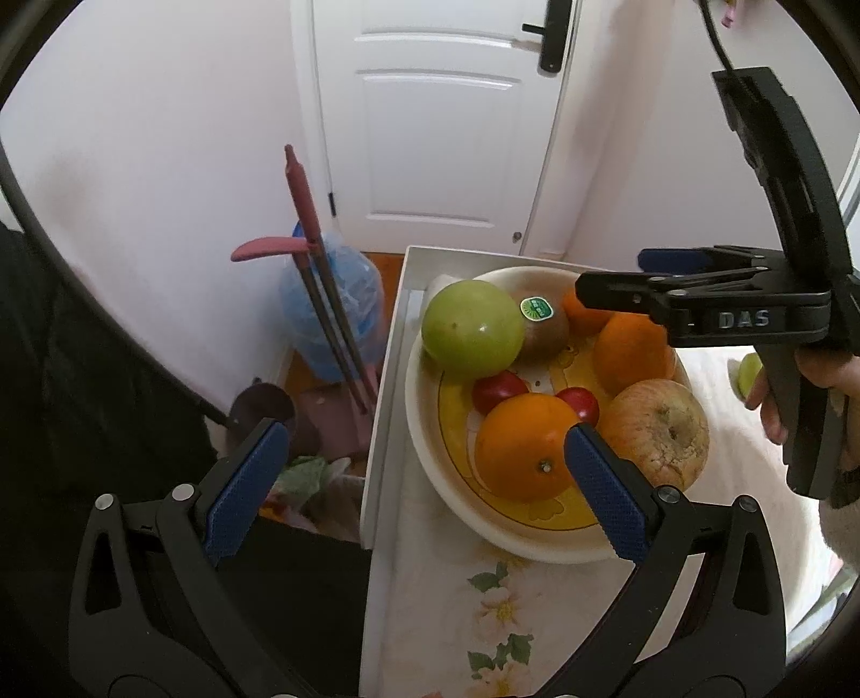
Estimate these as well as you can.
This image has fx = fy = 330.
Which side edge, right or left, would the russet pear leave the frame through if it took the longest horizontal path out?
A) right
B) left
B

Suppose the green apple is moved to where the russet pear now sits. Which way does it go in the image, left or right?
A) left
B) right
B

